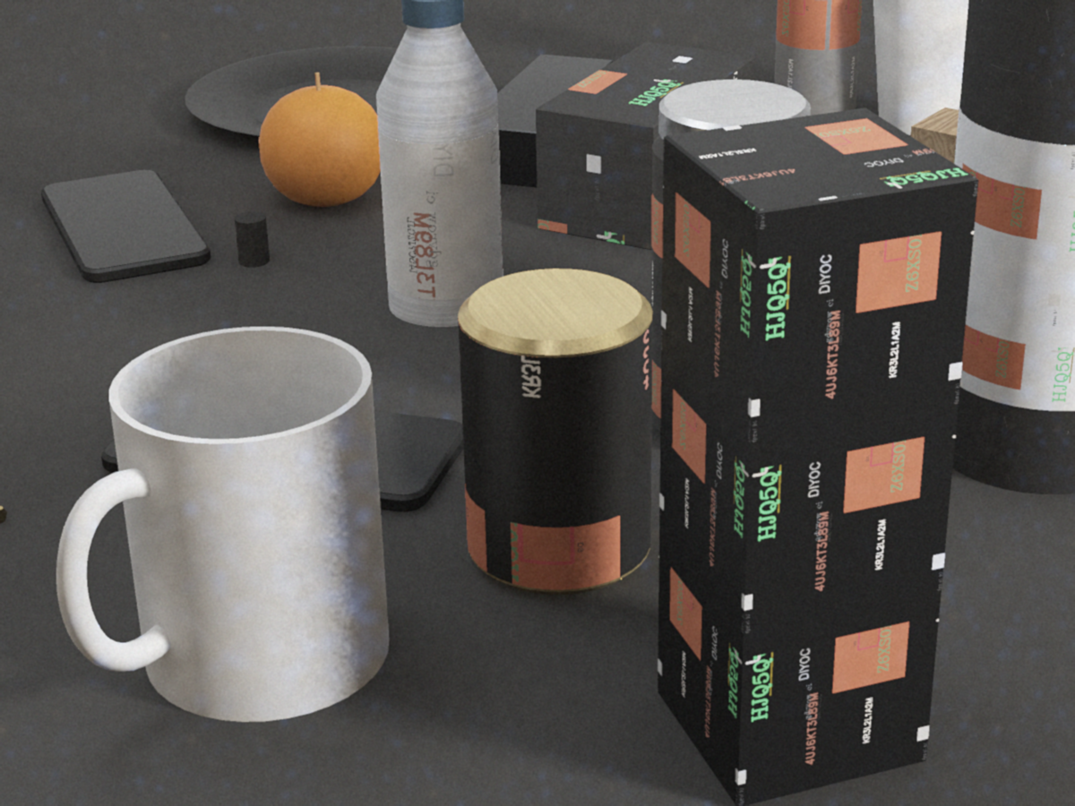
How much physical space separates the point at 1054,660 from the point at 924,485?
143mm

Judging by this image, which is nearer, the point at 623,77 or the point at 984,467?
the point at 984,467

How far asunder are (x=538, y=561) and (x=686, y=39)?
0.753 m

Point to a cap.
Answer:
(252, 239)

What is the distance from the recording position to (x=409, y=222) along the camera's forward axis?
0.952 meters

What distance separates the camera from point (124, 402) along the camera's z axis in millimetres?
677

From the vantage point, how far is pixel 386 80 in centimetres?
93.8

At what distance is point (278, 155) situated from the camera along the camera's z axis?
1.091 metres

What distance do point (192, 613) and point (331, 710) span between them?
6.3cm

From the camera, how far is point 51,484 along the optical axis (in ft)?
2.748

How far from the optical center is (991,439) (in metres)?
0.811

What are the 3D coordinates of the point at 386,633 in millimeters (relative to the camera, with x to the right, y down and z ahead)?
(-56, 86, 715)

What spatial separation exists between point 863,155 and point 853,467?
9.5cm

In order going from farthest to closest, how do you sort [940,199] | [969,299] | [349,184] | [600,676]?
[349,184], [969,299], [600,676], [940,199]

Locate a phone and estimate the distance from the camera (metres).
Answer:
[124, 226], 1.083 metres

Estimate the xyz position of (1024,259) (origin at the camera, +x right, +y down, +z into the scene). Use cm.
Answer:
(19.5, -5.8, 77.0)

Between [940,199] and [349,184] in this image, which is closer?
[940,199]

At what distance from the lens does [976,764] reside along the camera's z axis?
65.3 cm

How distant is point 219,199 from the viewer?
1140 millimetres
